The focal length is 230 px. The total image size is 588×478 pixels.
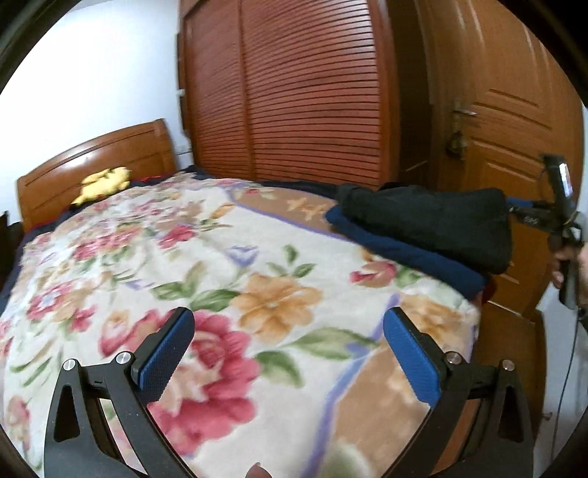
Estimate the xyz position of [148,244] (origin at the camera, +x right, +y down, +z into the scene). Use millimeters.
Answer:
(-411, -13, 580)

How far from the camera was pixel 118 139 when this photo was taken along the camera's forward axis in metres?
1.170

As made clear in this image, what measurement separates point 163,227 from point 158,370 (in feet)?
2.331

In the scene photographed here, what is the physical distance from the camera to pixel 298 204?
0.623m

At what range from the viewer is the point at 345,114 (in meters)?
0.597

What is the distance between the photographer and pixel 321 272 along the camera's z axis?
1.388 ft

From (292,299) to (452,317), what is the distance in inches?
10.46

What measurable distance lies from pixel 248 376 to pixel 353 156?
656 mm

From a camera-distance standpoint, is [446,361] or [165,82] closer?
[446,361]

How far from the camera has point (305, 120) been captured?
2.333ft

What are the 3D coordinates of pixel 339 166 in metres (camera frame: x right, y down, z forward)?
(0.171, -0.275, 0.707)

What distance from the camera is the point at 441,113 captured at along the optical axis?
694 millimetres

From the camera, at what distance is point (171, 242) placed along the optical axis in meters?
0.575

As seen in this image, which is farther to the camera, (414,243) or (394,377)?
(414,243)

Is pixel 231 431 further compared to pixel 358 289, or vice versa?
pixel 358 289

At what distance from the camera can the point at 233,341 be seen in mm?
305

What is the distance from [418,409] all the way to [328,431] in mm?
106
